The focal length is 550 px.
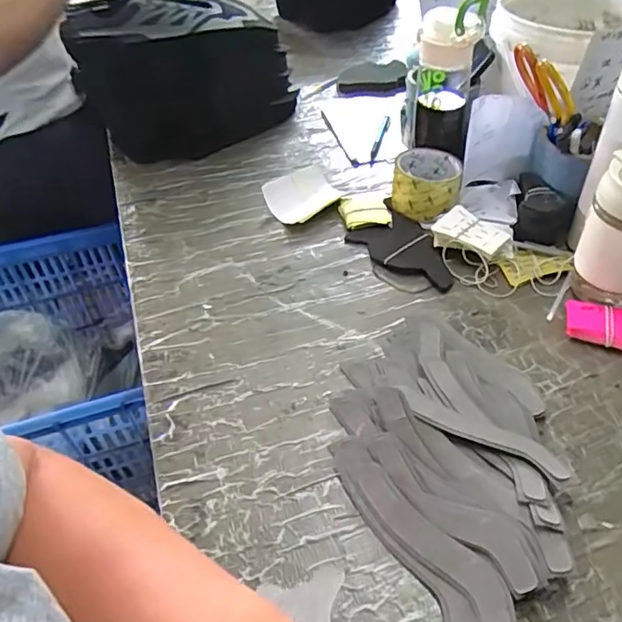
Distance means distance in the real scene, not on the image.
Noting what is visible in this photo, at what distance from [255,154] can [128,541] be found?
0.626m

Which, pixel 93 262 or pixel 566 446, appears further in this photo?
pixel 93 262

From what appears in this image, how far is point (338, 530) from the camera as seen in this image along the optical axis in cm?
42.7

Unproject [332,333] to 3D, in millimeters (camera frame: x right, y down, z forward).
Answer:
(25, 23, 573)

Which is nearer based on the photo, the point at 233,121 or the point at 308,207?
the point at 308,207

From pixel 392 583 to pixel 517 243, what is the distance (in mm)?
404

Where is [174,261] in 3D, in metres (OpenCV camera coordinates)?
(-0.156, -0.059, 0.671)

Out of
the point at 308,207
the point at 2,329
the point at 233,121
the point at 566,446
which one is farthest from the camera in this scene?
the point at 2,329

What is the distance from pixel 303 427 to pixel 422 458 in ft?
0.371

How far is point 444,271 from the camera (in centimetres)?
61.9

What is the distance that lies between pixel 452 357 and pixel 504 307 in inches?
4.48

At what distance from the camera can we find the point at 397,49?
1.126m

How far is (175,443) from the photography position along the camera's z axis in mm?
493

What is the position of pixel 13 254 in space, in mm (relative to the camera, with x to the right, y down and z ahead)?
(-508, -100, 1031)

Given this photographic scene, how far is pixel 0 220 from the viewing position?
1.078m

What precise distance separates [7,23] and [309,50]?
1.745 feet

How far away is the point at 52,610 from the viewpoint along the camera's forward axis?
0.273 meters

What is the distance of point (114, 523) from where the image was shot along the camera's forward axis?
334mm

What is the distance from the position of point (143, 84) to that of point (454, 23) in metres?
0.465

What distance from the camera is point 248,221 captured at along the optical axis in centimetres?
71.9

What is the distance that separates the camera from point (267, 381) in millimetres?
534

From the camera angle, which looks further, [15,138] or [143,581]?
[15,138]

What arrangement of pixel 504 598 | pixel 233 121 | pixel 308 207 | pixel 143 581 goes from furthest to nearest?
pixel 233 121
pixel 308 207
pixel 504 598
pixel 143 581
